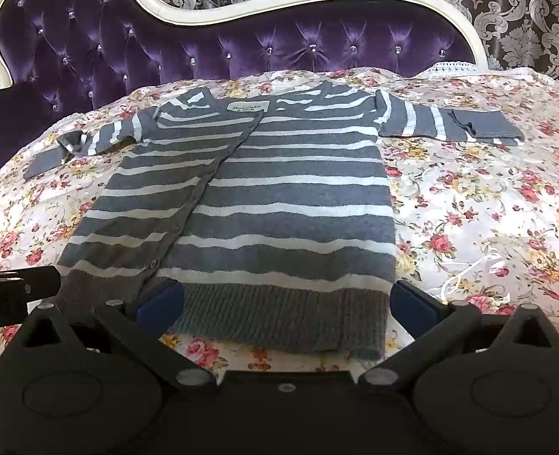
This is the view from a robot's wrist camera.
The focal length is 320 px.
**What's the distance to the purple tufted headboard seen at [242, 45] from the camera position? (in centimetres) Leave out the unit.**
62.5

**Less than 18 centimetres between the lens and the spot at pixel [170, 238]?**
No.

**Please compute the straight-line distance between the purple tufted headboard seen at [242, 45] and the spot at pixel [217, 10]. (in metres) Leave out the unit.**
0.119

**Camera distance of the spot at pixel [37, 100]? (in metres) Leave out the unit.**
0.598

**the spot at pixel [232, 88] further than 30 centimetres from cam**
Yes.

